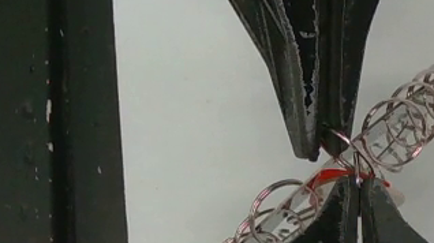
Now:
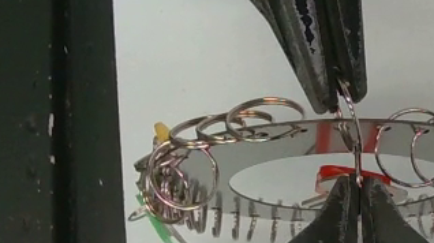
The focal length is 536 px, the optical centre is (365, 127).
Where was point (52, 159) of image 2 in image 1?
[50, 146]
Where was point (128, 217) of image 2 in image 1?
[128, 206]
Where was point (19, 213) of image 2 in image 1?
[17, 201]
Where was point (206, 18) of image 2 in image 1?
[208, 4]
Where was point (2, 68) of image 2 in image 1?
out of view
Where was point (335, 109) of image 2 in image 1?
moved
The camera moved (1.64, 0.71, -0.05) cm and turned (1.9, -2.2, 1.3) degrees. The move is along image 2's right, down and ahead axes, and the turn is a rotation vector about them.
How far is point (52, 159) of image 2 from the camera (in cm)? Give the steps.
Match in image 1: (50, 146)
Lens distortion: small
Corrected for the turn = (50, 146) rotated by (-1.9, 2.2, -1.3) degrees = (77, 170)
Disparity in x = 77 - 52 = 25 px
Pixels from centre = 77 - 365 = -288 px
Depth = (focal length * move right - pixels from centre * move ahead) / disparity = (536 * 1.64 - (-288) * (-0.05)) / 25 = (879.04 - 14.4) / 25 = 864.64 / 25 = 34.6 cm
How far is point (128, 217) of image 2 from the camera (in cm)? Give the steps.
Match in image 1: (128, 206)
Lens distortion: small
Corrected for the turn = (128, 206) rotated by (-1.9, 2.2, -1.3) degrees = (153, 228)
Disparity in x = 153 - 128 = 25 px
Pixels from centre = 153 - 365 = -212 px
Depth = (focal length * move right - pixels from centre * move ahead) / disparity = (536 * 1.64 - (-212) * (-0.05)) / 25 = (879.04 - 10.6) / 25 = 868.44 / 25 = 34.7 cm
